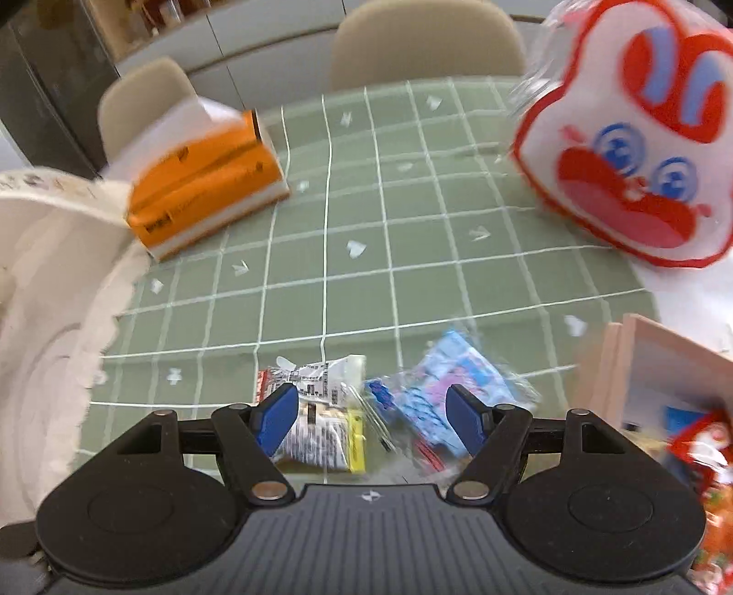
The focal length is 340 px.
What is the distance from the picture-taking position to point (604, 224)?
0.217 m

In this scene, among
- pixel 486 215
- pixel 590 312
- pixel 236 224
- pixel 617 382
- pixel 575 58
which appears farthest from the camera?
pixel 236 224

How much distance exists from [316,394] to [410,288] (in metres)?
0.102

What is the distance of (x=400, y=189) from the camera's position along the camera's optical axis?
0.298 metres

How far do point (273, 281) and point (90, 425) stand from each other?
0.232 m

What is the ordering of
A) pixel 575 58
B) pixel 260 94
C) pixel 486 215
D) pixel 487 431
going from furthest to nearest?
1. pixel 260 94
2. pixel 486 215
3. pixel 575 58
4. pixel 487 431

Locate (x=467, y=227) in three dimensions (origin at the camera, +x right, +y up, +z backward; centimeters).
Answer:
(7.9, 6.6, -26.4)

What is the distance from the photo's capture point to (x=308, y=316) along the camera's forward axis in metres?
0.247

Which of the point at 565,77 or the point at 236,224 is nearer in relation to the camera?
the point at 565,77

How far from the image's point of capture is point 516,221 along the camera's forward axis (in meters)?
0.260

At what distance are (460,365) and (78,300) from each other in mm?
450

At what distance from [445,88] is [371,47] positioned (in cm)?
33.5

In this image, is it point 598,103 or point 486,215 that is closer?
point 598,103

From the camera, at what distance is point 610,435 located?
0.068m

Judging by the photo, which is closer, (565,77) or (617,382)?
(617,382)

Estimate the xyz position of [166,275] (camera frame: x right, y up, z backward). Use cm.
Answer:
(-20.5, 3.4, -29.8)

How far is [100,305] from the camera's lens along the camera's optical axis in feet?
0.919

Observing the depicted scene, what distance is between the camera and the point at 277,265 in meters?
0.277

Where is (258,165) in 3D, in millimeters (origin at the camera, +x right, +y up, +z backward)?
(-101, 129, -277)

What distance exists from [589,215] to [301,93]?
109.6 cm

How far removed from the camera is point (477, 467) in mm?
64

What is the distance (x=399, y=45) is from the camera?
51.7cm

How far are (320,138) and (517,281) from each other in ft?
0.891
